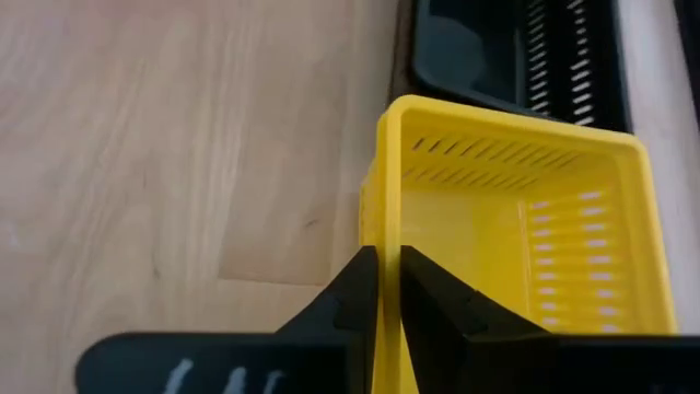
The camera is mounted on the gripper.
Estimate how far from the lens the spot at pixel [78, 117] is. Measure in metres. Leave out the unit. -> 0.138
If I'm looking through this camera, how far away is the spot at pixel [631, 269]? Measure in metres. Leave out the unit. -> 0.139
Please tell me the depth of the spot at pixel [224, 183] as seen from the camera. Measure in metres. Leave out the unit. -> 0.150
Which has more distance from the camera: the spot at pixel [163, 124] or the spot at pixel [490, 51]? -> spot at pixel [490, 51]
